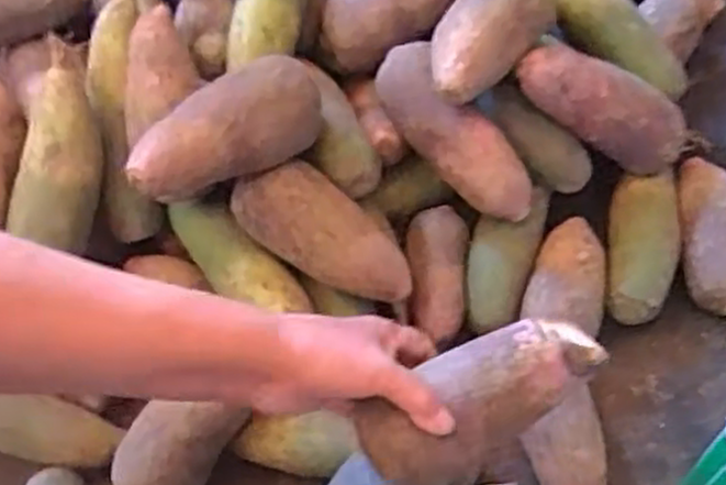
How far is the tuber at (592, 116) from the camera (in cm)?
74.6
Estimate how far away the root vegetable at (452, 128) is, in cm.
72.3
